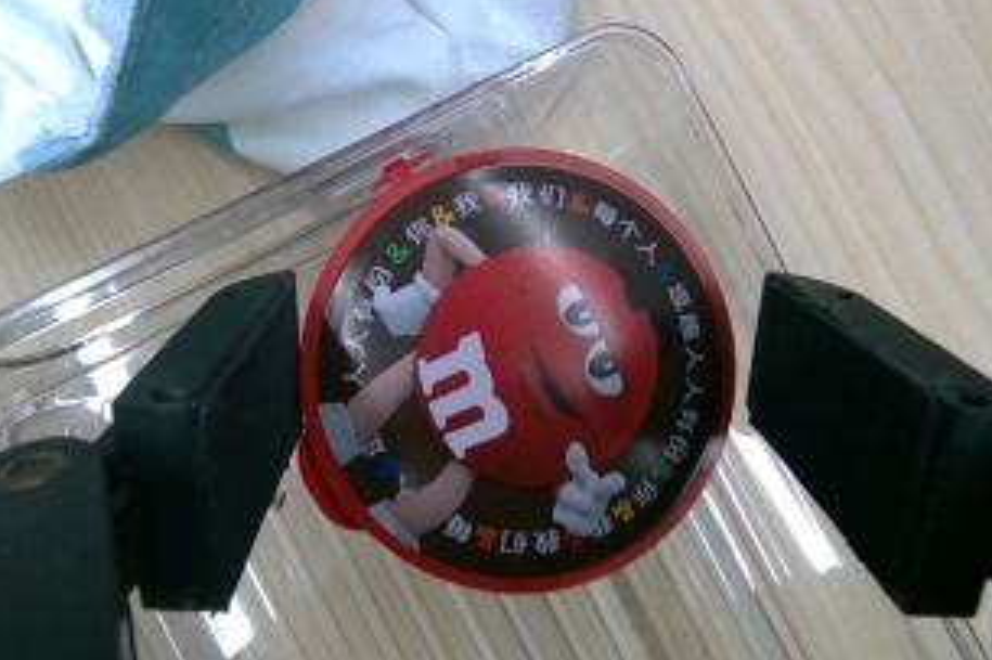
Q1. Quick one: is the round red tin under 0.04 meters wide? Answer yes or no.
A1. no

